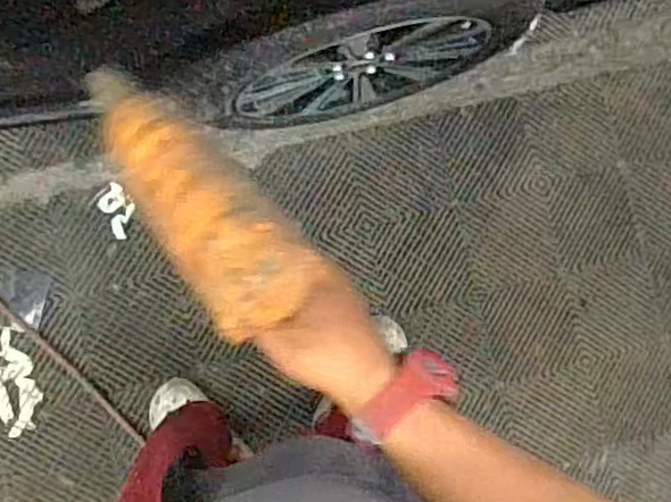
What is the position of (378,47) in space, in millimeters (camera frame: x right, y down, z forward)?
(68, -326, 1120)

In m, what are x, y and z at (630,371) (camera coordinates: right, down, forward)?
(0.658, 0.270, 1.564)

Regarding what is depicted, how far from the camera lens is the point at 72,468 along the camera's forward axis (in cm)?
136.5

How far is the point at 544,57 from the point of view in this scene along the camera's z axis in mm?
1543

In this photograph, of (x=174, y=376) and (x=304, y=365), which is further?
(x=174, y=376)

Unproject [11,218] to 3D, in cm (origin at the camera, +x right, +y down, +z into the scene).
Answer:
(-63.3, -6.3, 137.2)

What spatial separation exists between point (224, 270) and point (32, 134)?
112.0 centimetres

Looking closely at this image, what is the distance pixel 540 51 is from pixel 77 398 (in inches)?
47.86

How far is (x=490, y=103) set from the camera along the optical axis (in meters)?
1.521

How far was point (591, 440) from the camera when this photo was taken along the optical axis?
1.488 m

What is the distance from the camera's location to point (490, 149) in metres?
1.540

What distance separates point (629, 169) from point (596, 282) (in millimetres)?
277

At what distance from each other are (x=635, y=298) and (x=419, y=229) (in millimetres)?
500

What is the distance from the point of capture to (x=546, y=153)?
1564 millimetres

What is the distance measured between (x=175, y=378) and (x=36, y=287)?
1.066 feet

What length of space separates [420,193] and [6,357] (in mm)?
898

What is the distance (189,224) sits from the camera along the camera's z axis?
0.425m

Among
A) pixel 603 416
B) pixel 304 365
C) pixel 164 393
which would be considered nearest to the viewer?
pixel 304 365

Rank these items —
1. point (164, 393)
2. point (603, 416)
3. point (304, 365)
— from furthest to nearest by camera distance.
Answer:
point (603, 416)
point (164, 393)
point (304, 365)

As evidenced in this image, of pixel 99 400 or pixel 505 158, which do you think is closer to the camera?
pixel 99 400

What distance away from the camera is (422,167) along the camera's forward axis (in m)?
1.516

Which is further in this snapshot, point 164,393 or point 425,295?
point 425,295

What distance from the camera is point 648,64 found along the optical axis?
1.563m
